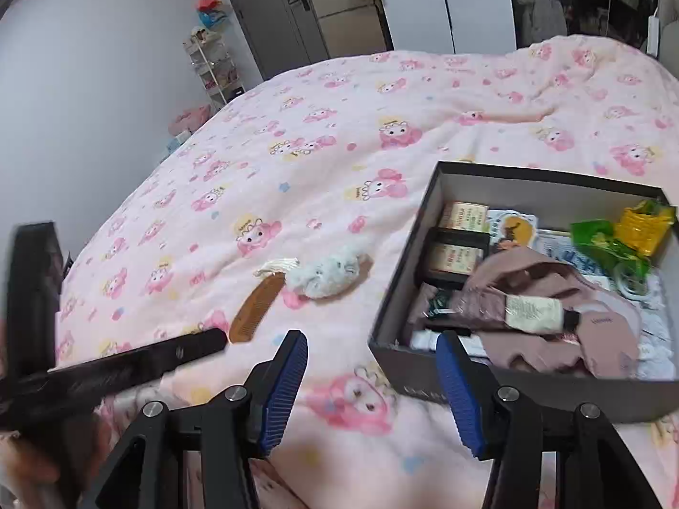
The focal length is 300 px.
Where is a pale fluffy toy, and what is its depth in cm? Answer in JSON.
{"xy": [326, 273], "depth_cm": 33.0}
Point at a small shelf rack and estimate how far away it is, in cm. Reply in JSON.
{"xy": [214, 65], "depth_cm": 182.0}
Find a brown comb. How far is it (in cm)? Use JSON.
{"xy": [256, 309], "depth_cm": 35.7}
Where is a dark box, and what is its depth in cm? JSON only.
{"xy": [403, 315], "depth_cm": 25.5}
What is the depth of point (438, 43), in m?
1.424
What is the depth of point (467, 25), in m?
1.266
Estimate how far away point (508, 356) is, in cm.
20.3
